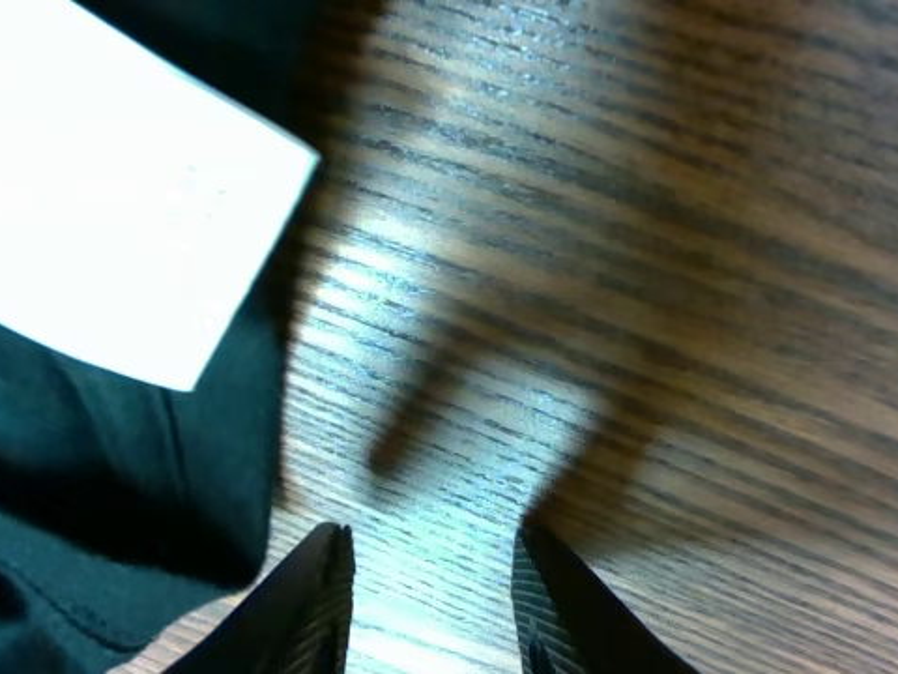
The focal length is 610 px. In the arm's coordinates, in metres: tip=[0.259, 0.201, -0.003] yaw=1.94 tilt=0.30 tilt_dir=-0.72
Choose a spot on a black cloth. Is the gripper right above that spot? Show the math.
Black cloth: at (55, 485)
Where the gripper would land: (441, 521)
Error right in the image ≈ -0.076 m
Error up in the image ≈ -0.008 m (measured in the arm's xy plane; from this camera angle, the point appears above the landing spot)
Image right, in the arm's axes = (cos(yaw), sin(yaw)) = (cos(1.94), sin(1.94)) = (-0.361, 0.933)
Image up, in the arm's axes = (-sin(yaw), cos(yaw)) = (-0.933, -0.361)
Move = error right × image right + error up × image up = -0.076 × (-0.361, 0.933) + (-0.008) × (-0.933, -0.361) = (0.035, -0.068) m
Goal = tip + move = (0.259, 0.201) + (0.035, -0.068) = (0.294, 0.133) m
Length of the move = √(0.035² + (-0.068)²) = 0.076 m
Lined up (within 0.02 m)? 0.076 ≥ 0.02, so no
